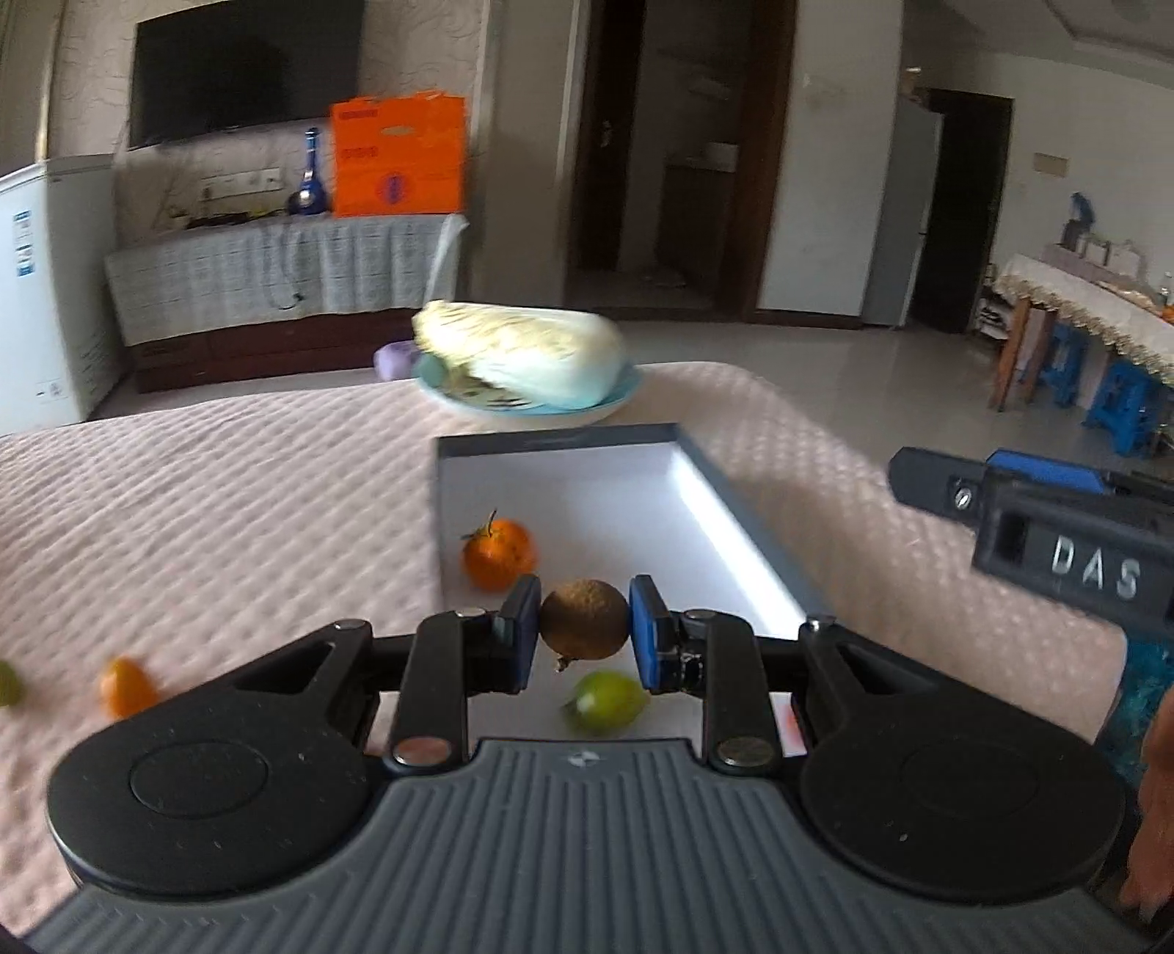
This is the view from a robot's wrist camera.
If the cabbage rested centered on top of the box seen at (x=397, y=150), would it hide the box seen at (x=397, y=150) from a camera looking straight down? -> no
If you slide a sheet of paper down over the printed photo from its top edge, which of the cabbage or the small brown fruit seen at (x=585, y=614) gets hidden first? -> the cabbage
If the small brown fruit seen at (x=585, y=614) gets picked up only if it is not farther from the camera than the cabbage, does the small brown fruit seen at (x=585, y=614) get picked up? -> yes
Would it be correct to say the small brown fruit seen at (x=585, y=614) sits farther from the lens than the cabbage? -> no
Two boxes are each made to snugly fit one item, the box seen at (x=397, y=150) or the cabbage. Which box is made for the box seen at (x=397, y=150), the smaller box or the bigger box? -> the bigger box
